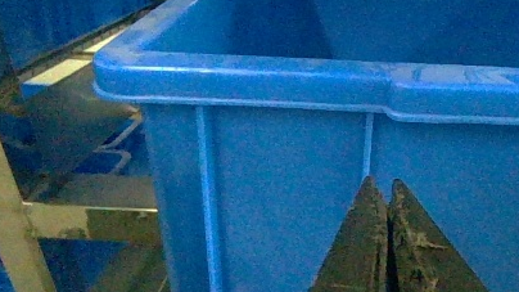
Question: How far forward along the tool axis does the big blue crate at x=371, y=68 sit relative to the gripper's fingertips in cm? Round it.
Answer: About 10 centimetres, forward only.

